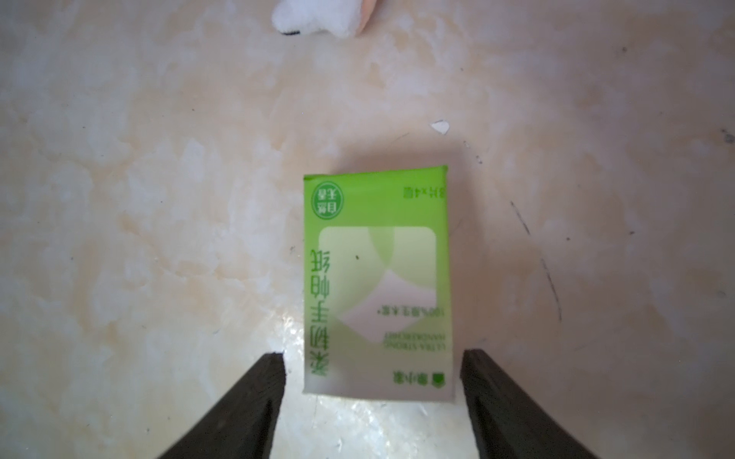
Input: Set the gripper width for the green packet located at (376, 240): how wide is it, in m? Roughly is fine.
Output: 0.05 meters
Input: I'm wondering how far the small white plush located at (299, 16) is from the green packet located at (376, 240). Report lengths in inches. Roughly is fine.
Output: 4 inches
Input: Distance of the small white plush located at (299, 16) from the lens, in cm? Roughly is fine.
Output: 11 centimeters
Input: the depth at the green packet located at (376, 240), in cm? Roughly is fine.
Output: 9 centimeters
